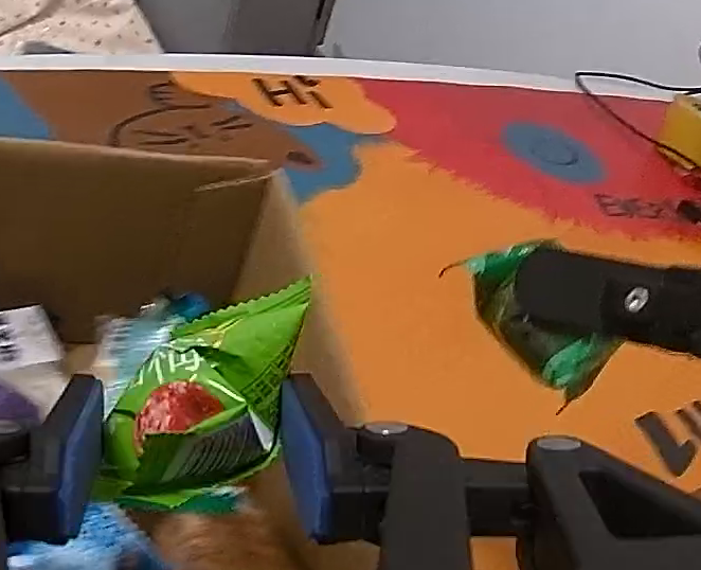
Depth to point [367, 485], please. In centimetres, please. 10.6 cm
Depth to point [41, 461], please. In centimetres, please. 10.2 cm
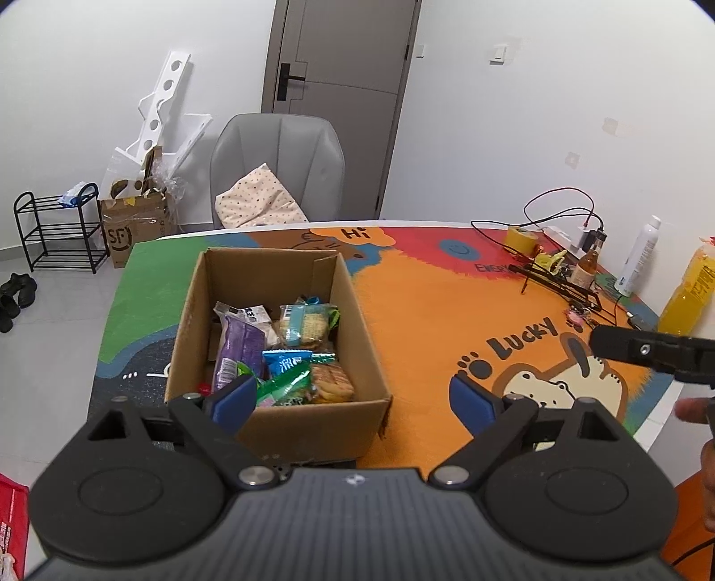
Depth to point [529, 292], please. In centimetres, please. 59.0 cm
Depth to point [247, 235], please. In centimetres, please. 60.1 cm
